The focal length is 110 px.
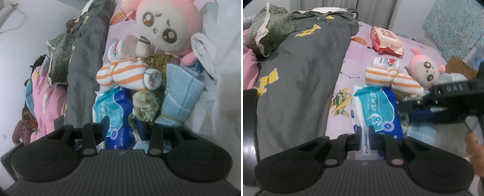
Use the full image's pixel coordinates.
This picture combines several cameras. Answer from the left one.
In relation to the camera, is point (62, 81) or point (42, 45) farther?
point (42, 45)

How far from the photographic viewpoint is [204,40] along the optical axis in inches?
2.94

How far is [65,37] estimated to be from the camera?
55.2 centimetres

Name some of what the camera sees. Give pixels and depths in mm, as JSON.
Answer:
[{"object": "wipes pack", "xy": [114, 111], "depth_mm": 164}, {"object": "folded blue towel", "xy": [182, 96], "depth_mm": 96}, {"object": "green cloth", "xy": [143, 107], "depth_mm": 123}, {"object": "small rolled white sock", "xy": [153, 80], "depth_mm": 129}]

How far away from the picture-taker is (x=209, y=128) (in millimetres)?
68

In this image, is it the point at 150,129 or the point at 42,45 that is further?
the point at 42,45

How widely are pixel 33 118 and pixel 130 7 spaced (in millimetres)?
1226

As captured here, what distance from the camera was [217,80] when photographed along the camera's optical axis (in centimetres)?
6.3

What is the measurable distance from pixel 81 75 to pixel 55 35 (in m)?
2.51

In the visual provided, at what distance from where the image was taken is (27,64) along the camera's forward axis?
1.57 m

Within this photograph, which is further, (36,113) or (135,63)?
(36,113)

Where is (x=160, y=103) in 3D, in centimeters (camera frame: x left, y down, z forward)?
(-4.4, 1.3, 12.4)

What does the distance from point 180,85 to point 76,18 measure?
284.3cm

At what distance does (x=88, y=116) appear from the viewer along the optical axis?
0.28 m

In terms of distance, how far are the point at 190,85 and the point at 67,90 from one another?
0.35m

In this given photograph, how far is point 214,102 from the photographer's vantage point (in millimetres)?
64

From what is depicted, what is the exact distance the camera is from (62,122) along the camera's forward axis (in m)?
0.33

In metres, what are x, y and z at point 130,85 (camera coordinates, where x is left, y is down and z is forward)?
(-0.010, -0.008, 0.143)
